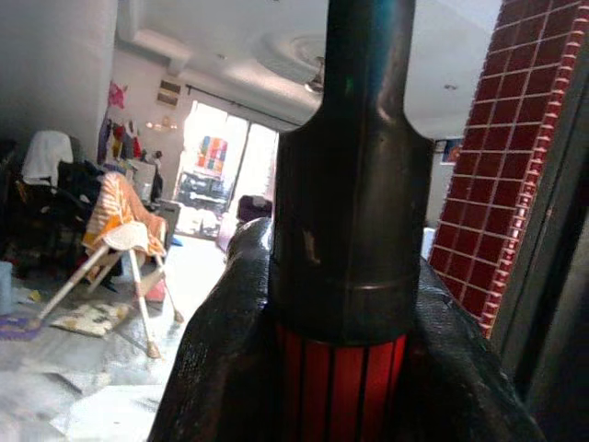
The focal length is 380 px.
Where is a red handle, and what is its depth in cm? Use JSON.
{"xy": [341, 386], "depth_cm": 5.8}
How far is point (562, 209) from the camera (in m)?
0.644
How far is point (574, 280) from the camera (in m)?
0.644
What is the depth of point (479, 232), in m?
0.680
